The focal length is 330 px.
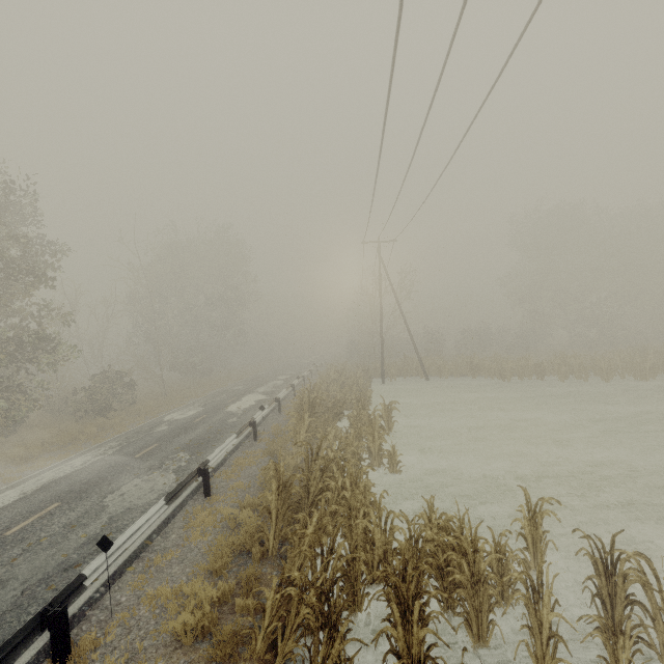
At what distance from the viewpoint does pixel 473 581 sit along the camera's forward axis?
5039 millimetres

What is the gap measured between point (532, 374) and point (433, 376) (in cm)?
785

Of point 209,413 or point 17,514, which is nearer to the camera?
point 17,514

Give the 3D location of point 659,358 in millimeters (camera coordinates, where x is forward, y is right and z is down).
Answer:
(22391, 22076, 1784)

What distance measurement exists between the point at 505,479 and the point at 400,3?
12443mm

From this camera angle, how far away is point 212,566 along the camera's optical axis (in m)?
6.49

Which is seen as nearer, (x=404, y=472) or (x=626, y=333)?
(x=404, y=472)

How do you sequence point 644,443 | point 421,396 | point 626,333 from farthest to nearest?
point 626,333 > point 421,396 > point 644,443

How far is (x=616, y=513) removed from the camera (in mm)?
8359

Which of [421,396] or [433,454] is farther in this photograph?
[421,396]

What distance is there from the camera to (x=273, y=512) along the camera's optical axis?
703 centimetres

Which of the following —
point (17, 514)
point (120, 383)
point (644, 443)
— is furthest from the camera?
point (120, 383)

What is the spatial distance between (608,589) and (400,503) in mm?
5414

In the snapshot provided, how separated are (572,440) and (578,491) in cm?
452

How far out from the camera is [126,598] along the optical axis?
6160 millimetres

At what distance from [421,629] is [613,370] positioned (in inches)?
987

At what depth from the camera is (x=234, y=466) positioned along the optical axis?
1212 cm

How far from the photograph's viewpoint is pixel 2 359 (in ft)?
48.0

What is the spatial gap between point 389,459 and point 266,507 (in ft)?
17.4

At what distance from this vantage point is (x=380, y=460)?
37.5 feet

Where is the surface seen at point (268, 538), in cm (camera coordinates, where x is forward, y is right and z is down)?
(700, -134, 436)

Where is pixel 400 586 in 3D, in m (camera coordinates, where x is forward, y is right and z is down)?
(4.19, 0.87, 3.21)
